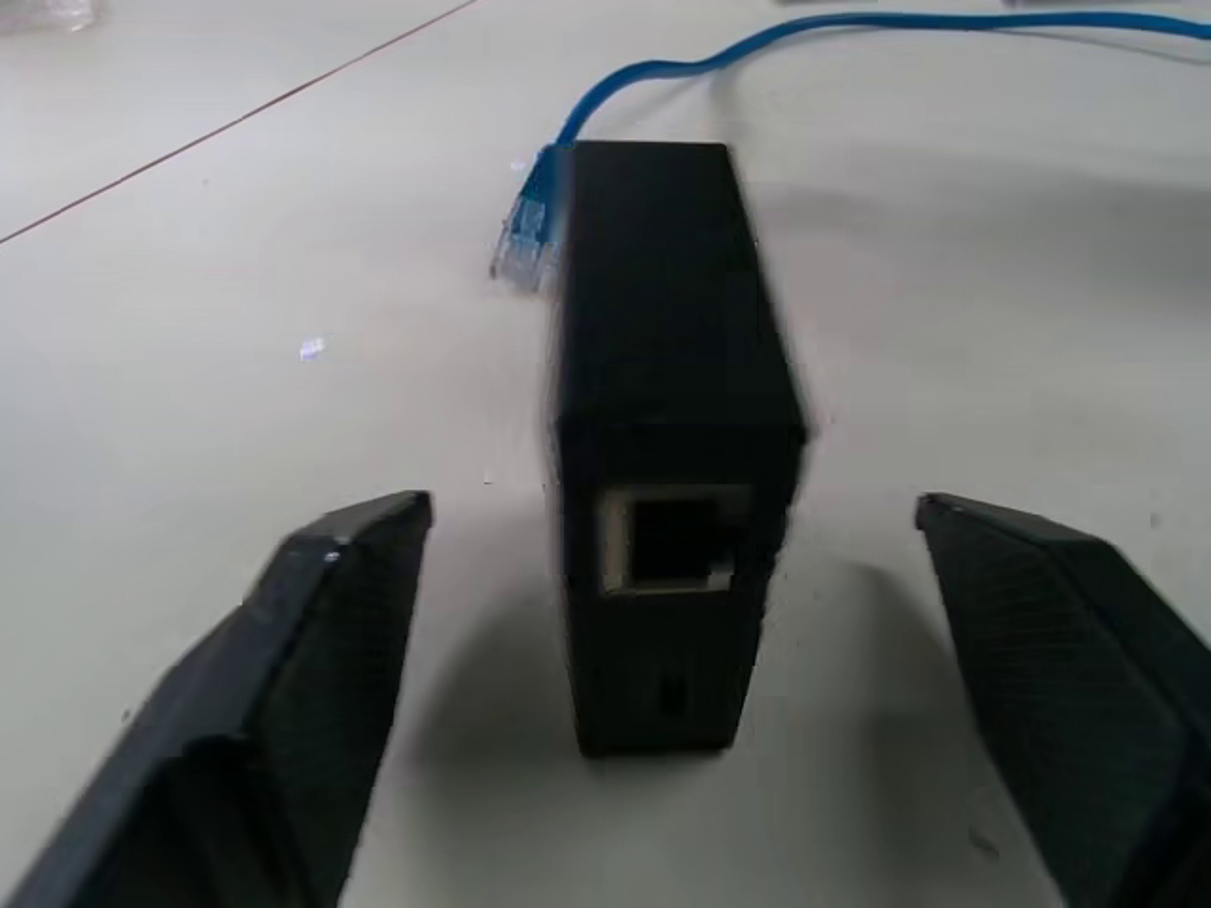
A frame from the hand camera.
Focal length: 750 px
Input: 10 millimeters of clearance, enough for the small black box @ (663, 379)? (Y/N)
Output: N.
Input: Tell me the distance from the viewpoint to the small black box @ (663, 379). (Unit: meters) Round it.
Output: 0.06 meters.
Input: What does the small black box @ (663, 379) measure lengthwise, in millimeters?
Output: 72 millimeters.
